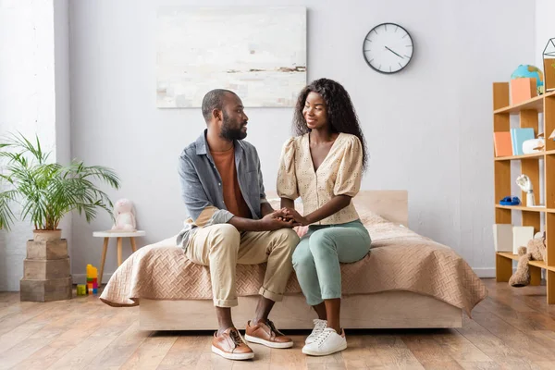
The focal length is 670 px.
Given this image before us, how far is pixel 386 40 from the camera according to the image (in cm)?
450

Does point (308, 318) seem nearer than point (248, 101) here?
Yes

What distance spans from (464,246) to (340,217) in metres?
2.09

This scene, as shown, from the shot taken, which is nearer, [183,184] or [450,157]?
[183,184]

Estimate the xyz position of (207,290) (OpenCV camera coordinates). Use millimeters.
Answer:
(-288, 436, 2779)

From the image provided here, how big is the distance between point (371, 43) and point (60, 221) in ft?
7.75

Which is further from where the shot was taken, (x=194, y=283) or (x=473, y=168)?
(x=473, y=168)

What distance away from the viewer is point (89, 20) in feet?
14.9

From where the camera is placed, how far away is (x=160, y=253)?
281 centimetres

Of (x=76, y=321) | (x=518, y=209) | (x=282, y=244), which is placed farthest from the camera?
(x=518, y=209)

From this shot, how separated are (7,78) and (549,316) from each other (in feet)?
11.3

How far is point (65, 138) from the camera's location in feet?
14.7

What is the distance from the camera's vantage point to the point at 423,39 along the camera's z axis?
4516mm

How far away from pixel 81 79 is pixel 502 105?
110 inches

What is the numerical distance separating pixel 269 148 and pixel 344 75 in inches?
27.7

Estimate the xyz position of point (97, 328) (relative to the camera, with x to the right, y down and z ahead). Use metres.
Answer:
(-0.80, 0.64, 2.99)

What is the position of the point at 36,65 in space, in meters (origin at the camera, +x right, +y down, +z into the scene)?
(-1.54, -0.77, 4.31)

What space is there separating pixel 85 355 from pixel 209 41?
102 inches

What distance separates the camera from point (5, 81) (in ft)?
14.1

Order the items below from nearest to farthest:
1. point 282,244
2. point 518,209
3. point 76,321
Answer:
1. point 282,244
2. point 76,321
3. point 518,209

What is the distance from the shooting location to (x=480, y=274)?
179 inches

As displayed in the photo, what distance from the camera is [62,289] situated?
3.89 m

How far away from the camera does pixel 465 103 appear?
4.53 metres
